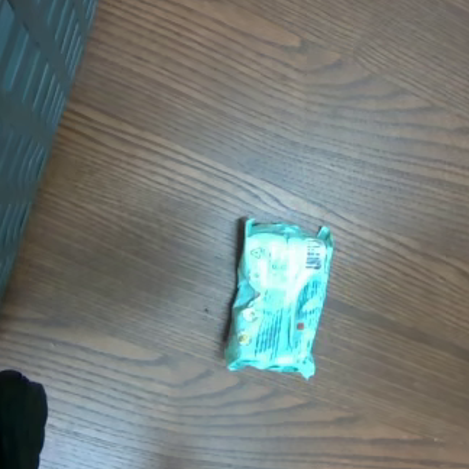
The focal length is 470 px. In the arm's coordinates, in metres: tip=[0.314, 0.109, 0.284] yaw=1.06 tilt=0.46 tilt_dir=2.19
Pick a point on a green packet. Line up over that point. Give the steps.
Green packet: at (284, 267)
Spot straight below the gripper: (184, 260)
Error right in the picture ≈ 0.078 m
Error up in the picture ≈ -0.003 m
Picture right, in the arm's axes = (cos(yaw), sin(yaw)) = (cos(1.06), sin(1.06)) = (0.489, 0.872)
Picture up, in the arm's axes = (-sin(yaw), cos(yaw)) = (-0.872, 0.489)
Move = error right × picture right + error up × picture up = 0.078 × (0.489, 0.872) + (-0.003) × (-0.872, 0.489) = (0.041, 0.067) m
Target = tip + move = (0.314, 0.109) + (0.041, 0.067) = (0.355, 0.176) m
Distance to move = √(0.041² + 0.067²) = 0.079 m
Lined up before moving (within 0.02 m)? 0.079 ≥ 0.02, so no
